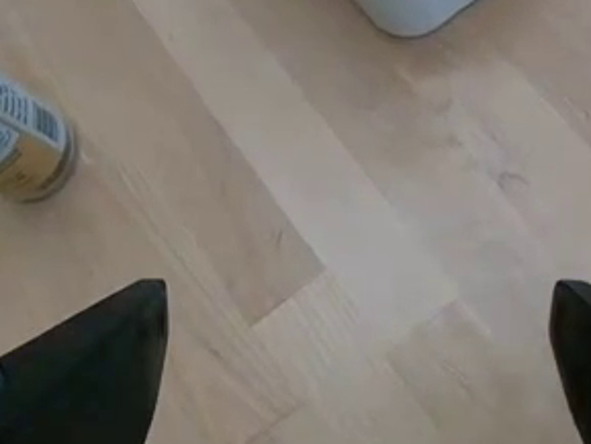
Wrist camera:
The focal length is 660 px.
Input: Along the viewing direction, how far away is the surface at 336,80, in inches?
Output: around 14.1 in
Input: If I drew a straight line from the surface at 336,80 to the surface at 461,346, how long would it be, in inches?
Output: around 6.1 in
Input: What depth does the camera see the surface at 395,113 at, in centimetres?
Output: around 34.7 cm
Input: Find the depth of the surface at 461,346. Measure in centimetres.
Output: around 31.2 cm
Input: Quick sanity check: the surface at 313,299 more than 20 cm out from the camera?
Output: yes
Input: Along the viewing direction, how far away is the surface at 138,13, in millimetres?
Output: around 402 mm
